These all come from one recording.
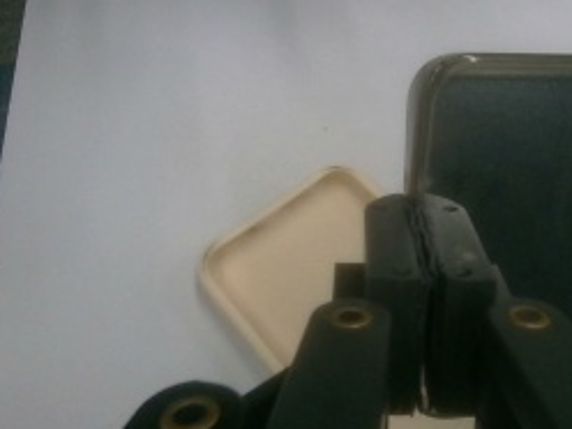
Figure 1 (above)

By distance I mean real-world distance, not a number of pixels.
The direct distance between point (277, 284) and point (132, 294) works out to 6 centimeters.
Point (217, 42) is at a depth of 27 centimeters.
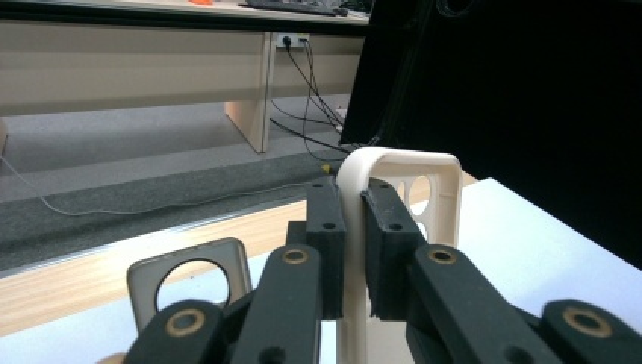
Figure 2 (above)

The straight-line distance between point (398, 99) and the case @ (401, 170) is 142 centimeters.
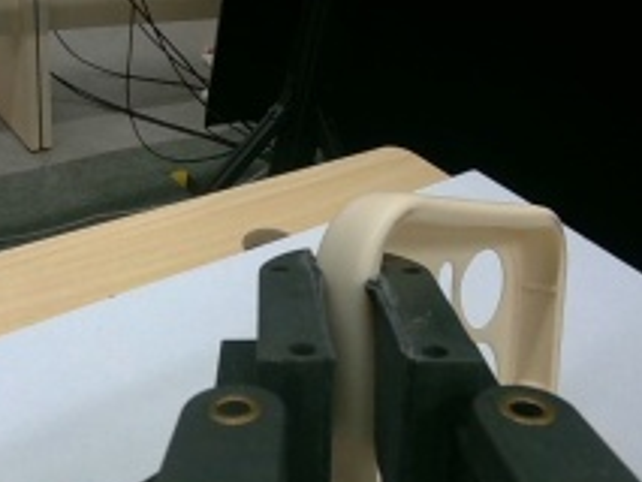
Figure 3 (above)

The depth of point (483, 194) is 62 centimeters.
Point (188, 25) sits 208 centimeters from the camera.
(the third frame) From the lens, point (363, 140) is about 150 centimeters away.
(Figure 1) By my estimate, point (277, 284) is 20 centimeters from the camera.
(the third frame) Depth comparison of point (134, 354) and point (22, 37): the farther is point (22, 37).
